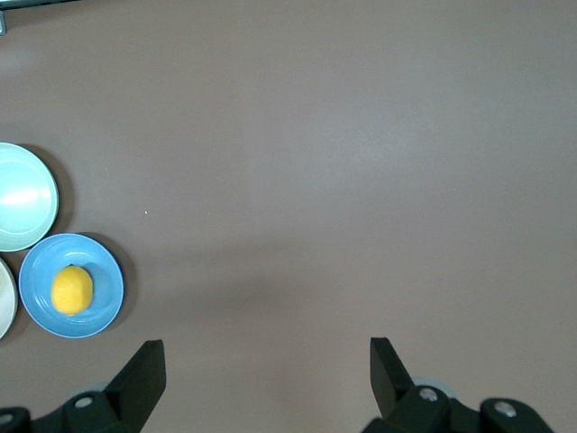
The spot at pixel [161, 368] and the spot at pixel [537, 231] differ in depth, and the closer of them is the spot at pixel [161, 368].
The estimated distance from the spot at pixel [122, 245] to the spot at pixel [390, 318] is 51.6 centimetres.
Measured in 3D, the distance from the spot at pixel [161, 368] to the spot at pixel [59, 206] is 63.4 centimetres.
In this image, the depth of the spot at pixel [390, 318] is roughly 63.8 centimetres.
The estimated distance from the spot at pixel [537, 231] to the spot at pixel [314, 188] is 40.2 centimetres.
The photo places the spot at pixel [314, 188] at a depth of 62.2 centimetres.
